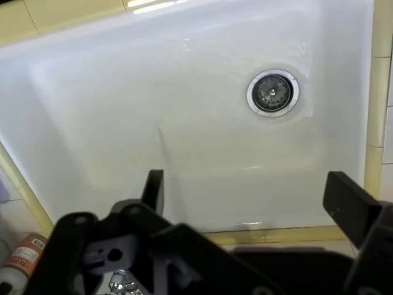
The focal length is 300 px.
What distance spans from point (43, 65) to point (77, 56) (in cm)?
9.3

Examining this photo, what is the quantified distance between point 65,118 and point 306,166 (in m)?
0.61

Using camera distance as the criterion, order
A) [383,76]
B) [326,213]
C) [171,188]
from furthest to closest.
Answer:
1. [171,188]
2. [326,213]
3. [383,76]

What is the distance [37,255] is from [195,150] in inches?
18.25

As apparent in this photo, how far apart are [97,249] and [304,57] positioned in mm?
603

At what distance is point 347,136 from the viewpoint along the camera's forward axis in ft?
1.91

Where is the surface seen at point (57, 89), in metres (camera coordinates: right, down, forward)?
(-0.336, -0.140, 0.718)

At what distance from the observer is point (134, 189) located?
33.48 inches

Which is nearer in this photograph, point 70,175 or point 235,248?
point 235,248

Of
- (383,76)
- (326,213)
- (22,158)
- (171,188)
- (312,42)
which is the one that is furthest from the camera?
(171,188)

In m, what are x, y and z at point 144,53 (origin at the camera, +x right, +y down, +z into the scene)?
(-0.112, -0.202, 0.644)

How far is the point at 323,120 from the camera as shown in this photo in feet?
2.17

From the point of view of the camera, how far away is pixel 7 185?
679 mm

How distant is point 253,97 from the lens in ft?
2.21

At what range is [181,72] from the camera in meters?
0.66

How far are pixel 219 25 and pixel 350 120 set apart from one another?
305 millimetres

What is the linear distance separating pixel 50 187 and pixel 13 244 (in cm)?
21.1

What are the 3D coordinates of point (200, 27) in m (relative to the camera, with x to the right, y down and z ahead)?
(0.007, -0.240, 0.599)

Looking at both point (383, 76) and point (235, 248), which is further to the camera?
point (235, 248)

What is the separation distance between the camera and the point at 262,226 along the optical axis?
0.67m

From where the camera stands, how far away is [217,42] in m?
0.61

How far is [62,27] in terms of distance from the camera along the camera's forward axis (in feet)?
1.52

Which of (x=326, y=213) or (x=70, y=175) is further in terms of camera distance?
(x=70, y=175)
